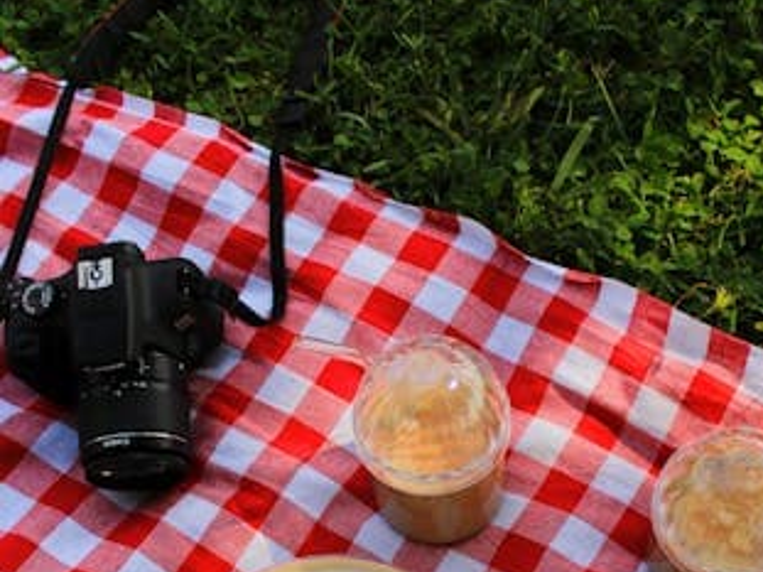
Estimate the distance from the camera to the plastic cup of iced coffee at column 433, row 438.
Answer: Depth: 1130 mm.
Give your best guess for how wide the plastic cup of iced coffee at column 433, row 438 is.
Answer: 90 mm wide.
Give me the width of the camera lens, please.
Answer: 67 mm, roughly.
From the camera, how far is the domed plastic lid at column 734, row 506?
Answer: About 1113 mm from the camera.
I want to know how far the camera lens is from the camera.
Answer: Estimated at 1158 mm.
